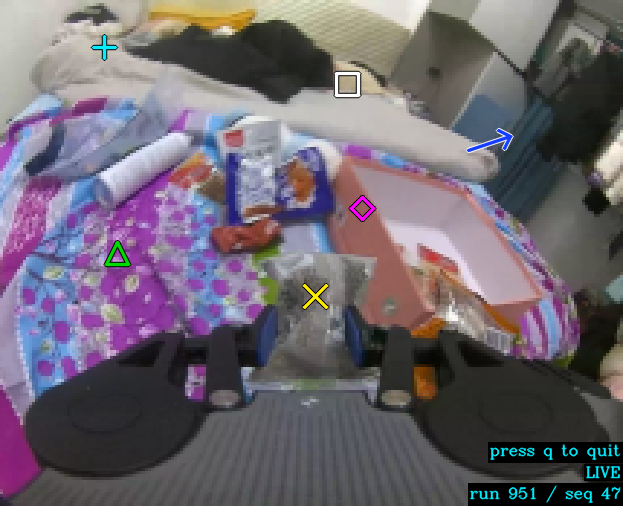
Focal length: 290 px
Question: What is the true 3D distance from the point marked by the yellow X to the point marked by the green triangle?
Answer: Approximately 29 centimeters

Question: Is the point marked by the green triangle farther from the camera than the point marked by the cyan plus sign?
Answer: No

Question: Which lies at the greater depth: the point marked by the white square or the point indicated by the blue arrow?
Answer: The point indicated by the blue arrow

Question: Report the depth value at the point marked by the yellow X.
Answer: Approximately 15 centimeters

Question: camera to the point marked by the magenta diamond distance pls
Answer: Approximately 41 centimeters

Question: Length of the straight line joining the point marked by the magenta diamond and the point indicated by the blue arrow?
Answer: Approximately 255 centimeters

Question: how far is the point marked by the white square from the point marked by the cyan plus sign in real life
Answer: Approximately 99 centimeters

